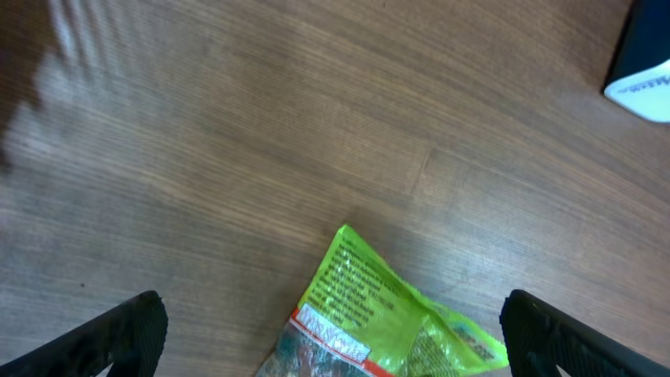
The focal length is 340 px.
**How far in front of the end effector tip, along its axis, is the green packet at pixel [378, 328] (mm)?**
79 millimeters

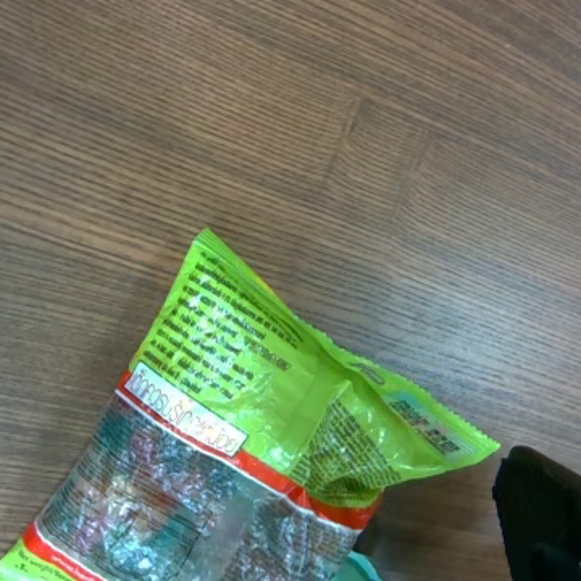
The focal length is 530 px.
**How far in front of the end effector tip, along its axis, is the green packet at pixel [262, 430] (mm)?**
78 millimeters

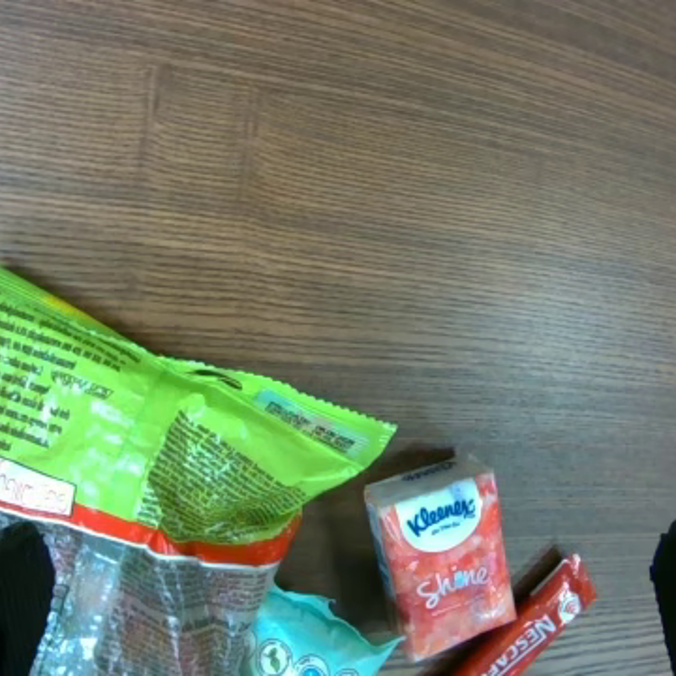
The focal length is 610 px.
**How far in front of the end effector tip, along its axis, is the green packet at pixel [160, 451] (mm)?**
80 millimeters

